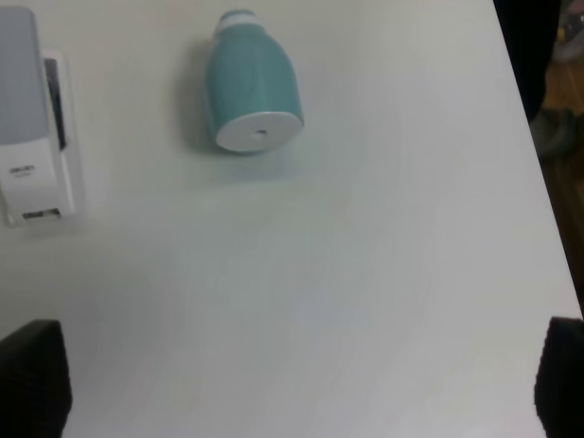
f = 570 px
From the lens, the sharpener at (250, 85) is about 350 mm away.
The surface at (222, 78) sits 359 mm from the camera.
The 3D distance between the sharpener at (250, 85) and the stapler at (27, 114) comes to 138 mm.
The camera sees the stapler at (27, 114) at a depth of 355 mm.
